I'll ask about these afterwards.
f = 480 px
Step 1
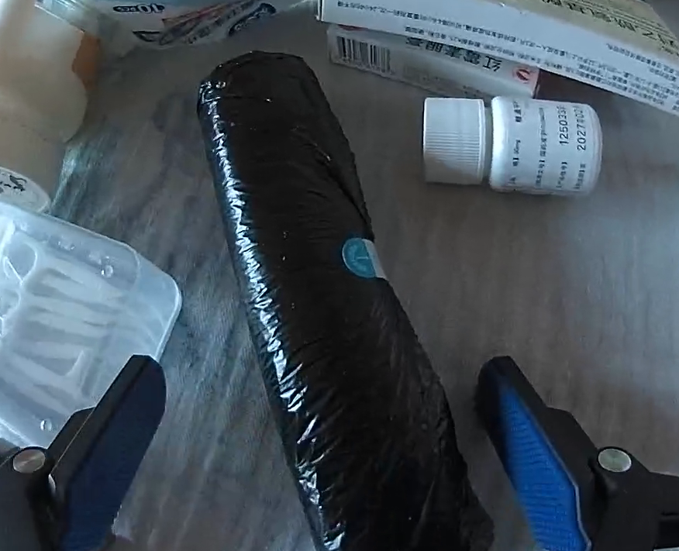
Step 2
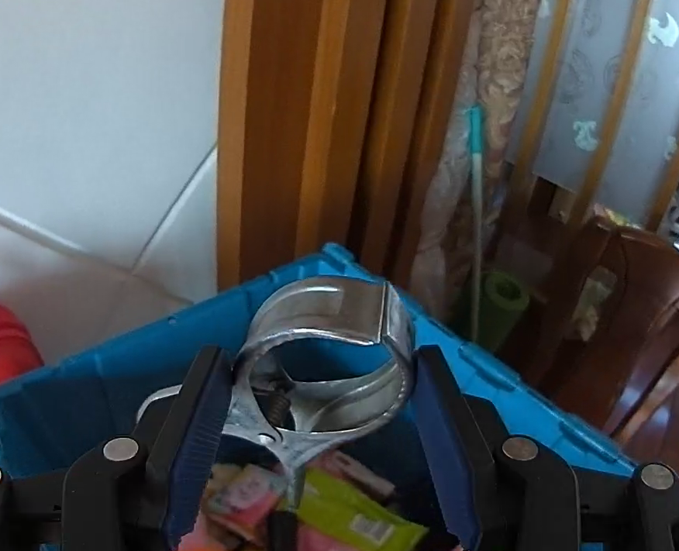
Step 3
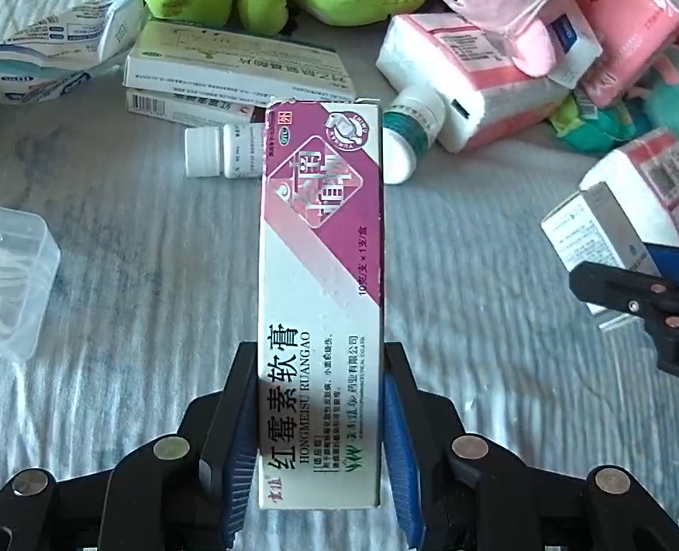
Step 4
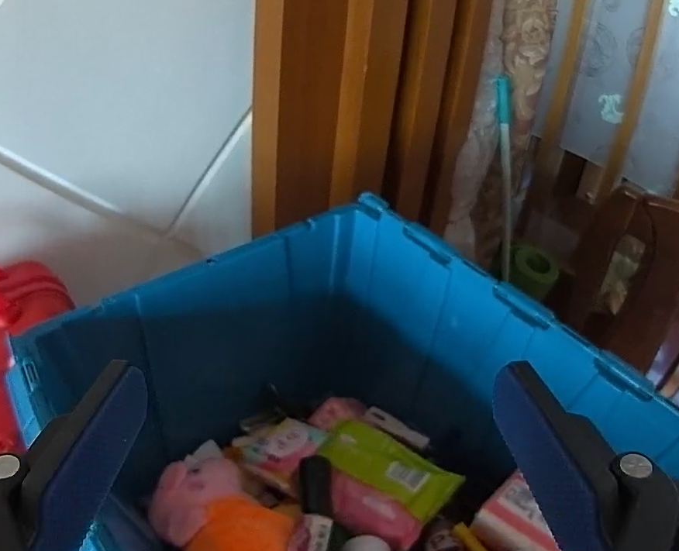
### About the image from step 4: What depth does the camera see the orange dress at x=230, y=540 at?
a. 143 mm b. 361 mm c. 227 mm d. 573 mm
b.

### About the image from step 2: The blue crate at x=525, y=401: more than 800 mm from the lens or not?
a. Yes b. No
b.

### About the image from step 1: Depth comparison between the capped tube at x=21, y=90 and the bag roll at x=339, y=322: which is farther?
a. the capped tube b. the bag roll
a.

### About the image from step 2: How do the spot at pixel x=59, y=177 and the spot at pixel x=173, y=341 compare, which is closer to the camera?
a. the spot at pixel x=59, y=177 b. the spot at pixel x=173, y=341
b.

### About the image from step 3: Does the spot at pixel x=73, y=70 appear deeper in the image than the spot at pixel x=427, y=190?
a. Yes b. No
b.

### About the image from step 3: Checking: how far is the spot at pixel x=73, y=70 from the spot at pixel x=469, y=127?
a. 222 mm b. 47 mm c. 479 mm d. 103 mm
a.

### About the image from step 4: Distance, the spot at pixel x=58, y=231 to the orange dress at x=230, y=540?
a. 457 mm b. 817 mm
a.

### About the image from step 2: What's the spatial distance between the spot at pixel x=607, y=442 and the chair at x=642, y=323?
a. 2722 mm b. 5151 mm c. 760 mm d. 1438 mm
c.

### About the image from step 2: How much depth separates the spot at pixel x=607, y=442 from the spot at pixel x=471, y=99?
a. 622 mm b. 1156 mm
a.

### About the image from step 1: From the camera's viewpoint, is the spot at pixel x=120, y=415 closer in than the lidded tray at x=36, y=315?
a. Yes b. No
a.

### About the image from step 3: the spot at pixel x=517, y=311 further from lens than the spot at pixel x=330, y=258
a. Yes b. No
a.

